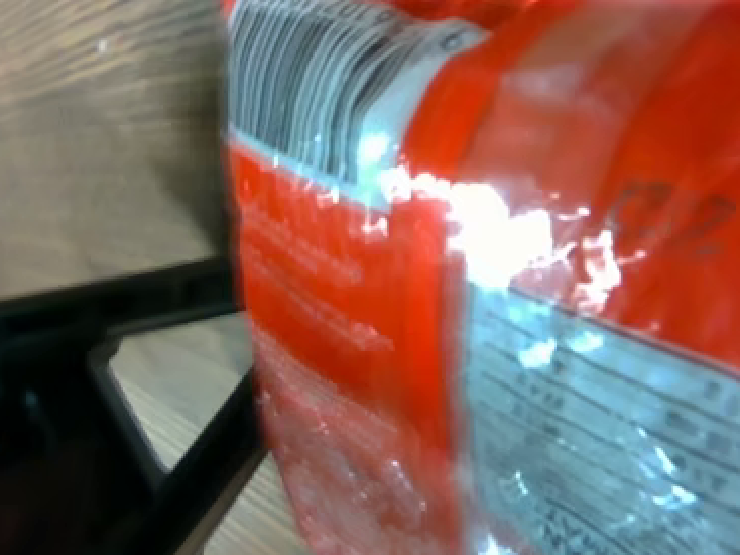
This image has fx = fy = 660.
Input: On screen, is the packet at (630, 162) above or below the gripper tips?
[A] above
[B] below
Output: [A]
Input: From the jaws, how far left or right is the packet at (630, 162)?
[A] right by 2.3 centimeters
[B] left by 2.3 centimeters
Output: [A]
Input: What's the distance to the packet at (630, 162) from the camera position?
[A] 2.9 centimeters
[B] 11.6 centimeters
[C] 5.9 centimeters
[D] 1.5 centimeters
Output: [C]
